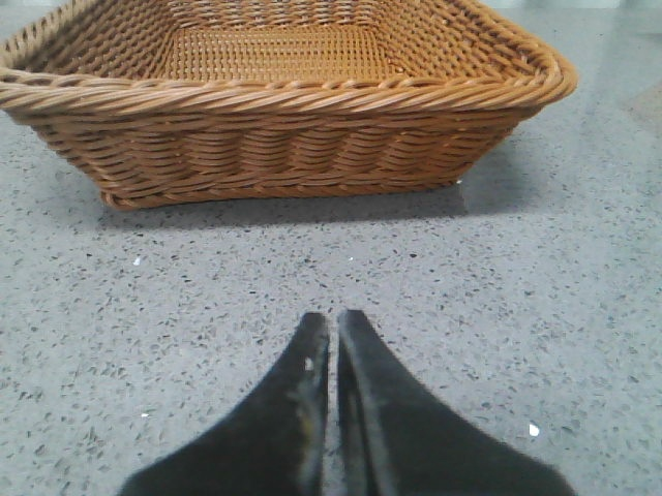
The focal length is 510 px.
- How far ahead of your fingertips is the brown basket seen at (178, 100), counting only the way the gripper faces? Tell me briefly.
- Still 3.3 inches.
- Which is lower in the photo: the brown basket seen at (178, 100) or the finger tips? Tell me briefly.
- The finger tips are lower in the photo.
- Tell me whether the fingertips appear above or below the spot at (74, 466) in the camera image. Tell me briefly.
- The fingertips appear above the spot at (74, 466) in the camera image.
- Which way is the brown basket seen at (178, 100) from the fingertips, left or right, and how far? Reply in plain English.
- Roughly 2.0 inches to the left for the brown basket seen at (178, 100).
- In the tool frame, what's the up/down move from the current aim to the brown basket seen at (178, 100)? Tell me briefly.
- Around 2.0 inches up, I think.
